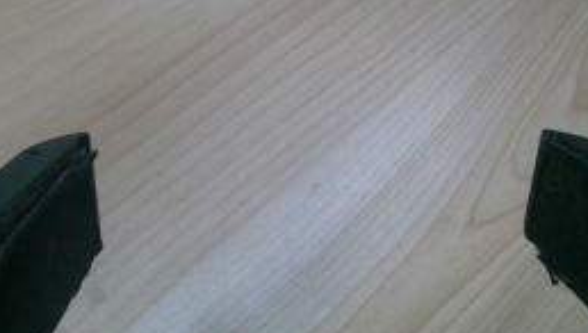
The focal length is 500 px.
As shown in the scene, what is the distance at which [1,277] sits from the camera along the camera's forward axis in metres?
0.063

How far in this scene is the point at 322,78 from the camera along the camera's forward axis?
0.211 m

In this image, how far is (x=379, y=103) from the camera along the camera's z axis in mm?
206

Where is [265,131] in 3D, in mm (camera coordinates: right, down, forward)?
(-12, -14, 199)

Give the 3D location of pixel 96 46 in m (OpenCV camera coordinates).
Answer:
(-0.090, -0.054, 0.215)

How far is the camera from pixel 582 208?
0.084 meters

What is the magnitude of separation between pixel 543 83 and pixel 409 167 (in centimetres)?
7.3

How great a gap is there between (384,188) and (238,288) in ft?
0.214

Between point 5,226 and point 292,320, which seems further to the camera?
point 292,320

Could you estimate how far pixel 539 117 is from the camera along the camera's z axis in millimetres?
205

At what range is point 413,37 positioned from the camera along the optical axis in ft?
0.727

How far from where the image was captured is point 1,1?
0.739 ft

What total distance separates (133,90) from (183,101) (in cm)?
2.3

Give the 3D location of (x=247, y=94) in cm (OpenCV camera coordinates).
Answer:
(-2.0, -3.0, 20.6)

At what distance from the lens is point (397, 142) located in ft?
0.651

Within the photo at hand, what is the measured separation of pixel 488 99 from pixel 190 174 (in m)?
0.126

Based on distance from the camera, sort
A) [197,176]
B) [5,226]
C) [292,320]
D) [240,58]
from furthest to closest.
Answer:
[240,58]
[197,176]
[292,320]
[5,226]

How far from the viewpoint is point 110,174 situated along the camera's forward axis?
0.188 m

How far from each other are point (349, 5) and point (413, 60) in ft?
0.135

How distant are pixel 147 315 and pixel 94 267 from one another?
0.026 m

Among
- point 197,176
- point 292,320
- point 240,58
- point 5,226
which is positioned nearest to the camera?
point 5,226

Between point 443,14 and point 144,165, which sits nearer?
point 144,165

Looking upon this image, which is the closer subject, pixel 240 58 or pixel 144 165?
pixel 144 165
